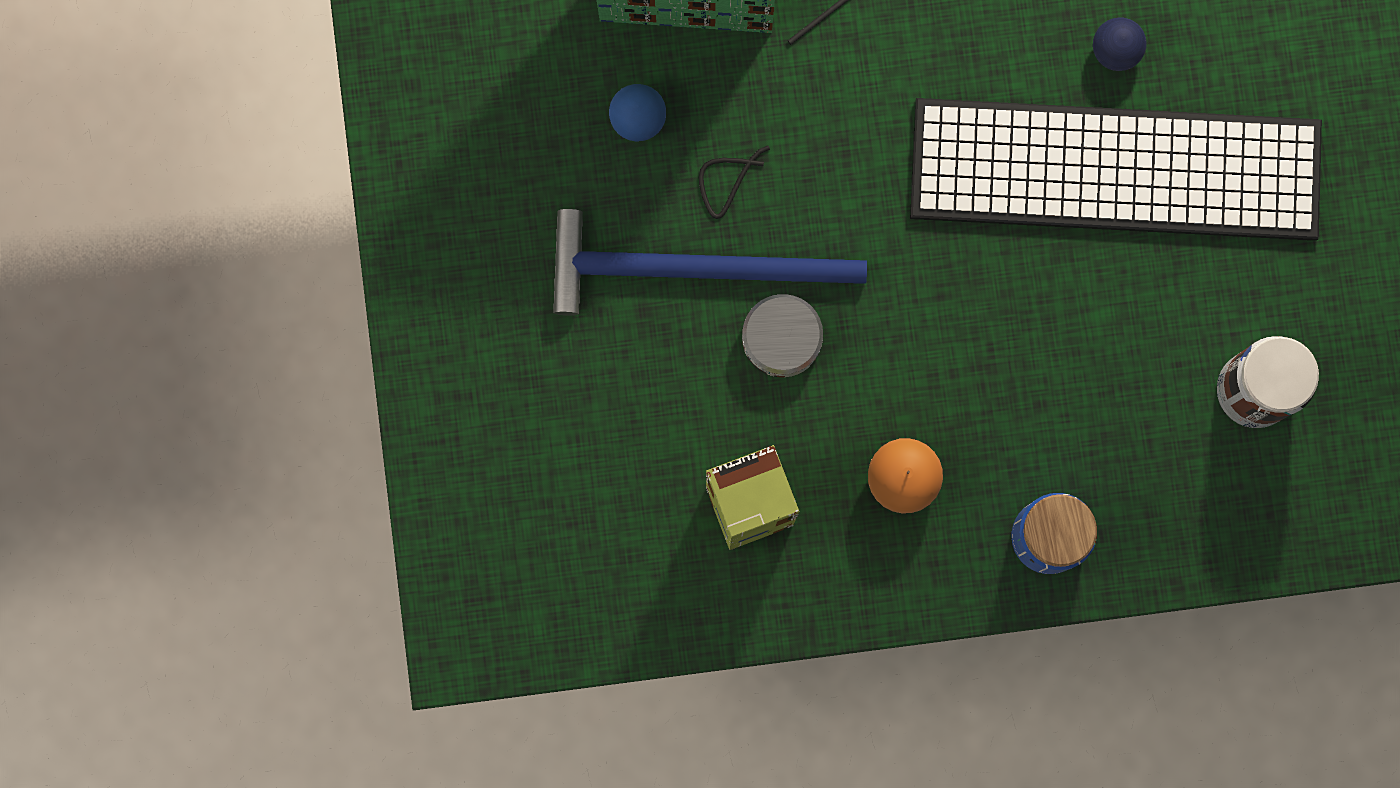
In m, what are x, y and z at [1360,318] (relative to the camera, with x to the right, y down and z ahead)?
(0.703, -0.080, 2.824)

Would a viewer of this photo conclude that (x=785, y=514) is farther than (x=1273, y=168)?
No

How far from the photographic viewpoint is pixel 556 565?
279.4 cm

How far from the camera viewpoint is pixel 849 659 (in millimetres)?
3417

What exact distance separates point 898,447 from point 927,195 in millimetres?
280

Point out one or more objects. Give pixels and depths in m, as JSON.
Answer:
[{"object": "keyboard", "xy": [1116, 169], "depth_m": 2.830}, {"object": "ball", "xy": [1119, 44], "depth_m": 2.804}]

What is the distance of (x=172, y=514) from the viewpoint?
344.2 centimetres

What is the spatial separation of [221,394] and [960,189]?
3.689ft

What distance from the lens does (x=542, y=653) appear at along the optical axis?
2.783 m

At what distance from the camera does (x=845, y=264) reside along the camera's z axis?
9.212 feet

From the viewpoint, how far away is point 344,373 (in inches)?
136.36

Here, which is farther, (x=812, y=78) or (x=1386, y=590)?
(x=1386, y=590)

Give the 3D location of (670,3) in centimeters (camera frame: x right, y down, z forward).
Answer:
(-3.1, -40.8, 277.2)

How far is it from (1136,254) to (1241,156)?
0.502 ft

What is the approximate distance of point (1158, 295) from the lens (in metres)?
2.827

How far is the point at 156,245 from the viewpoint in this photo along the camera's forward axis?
11.433ft

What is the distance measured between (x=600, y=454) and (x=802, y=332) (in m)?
0.250
